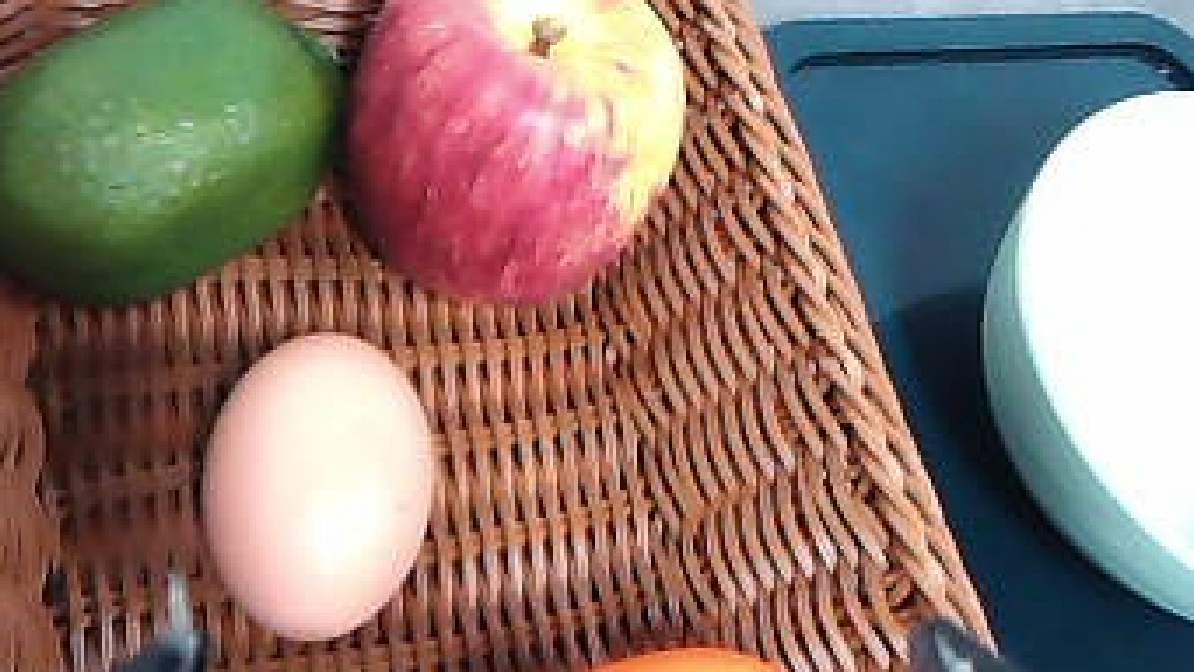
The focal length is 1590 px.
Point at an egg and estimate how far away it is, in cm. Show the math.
Position in the image: (323, 449)
Edges: (316, 334), (316, 638)
Apparent size = 638 - 334 = 304 px
Actual size ≈ 5.9 cm
Depth = focal length * actual size / apparent size = 1590 * 5.9 / 304 = 30.9 cm
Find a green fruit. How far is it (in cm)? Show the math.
Position in the image: (166, 134)
Edges: (89, 30), (211, 262)
Apparent size = sqrt((211 - 89)^2 + (262 - 30)^2) = 262 px
Actual size ≈ 5.1 cm
Depth = focal length * actual size / apparent size = 1590 * 5.1 / 262 = 31.0 cm
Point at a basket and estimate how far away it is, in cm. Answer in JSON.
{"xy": [674, 449], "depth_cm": 35.5}
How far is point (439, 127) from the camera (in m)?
0.32
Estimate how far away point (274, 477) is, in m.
0.29
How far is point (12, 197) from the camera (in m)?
0.30
